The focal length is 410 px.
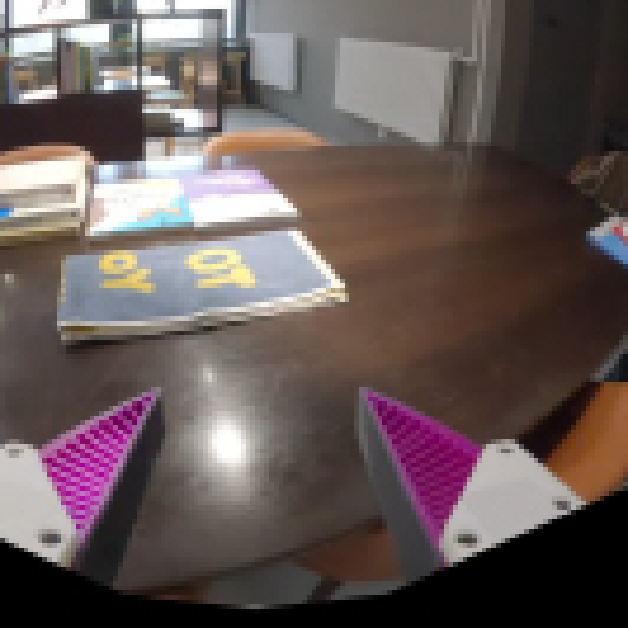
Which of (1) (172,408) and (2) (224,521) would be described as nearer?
(2) (224,521)

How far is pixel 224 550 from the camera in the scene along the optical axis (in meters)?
0.28

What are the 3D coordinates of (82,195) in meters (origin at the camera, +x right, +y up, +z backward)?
(-0.432, 0.210, -0.666)

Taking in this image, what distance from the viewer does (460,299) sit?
59.4 cm

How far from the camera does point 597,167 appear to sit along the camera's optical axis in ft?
5.09

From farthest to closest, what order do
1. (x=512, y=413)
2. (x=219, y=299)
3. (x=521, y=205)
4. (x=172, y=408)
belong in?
(x=521, y=205)
(x=219, y=299)
(x=512, y=413)
(x=172, y=408)

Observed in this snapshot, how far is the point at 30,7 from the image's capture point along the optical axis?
3.41 meters

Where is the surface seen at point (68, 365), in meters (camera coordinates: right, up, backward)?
(-0.268, -0.069, -0.402)

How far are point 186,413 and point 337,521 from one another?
0.18 meters

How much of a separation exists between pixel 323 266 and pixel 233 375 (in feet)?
0.77

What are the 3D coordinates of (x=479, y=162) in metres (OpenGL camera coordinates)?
(0.565, 0.470, -1.232)

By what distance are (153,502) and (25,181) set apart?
61.0 centimetres

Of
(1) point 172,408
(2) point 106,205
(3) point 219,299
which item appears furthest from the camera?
(2) point 106,205

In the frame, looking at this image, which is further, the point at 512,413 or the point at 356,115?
the point at 356,115

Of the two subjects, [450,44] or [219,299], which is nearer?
[219,299]

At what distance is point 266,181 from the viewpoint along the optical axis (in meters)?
0.89

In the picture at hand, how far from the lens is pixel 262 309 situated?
0.52 metres

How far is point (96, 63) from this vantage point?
4.427ft

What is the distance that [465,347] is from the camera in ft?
1.67

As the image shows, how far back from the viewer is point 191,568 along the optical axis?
264mm

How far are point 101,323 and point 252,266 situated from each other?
22.7 centimetres

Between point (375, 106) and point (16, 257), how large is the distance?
10.375 feet

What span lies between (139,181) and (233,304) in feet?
1.56
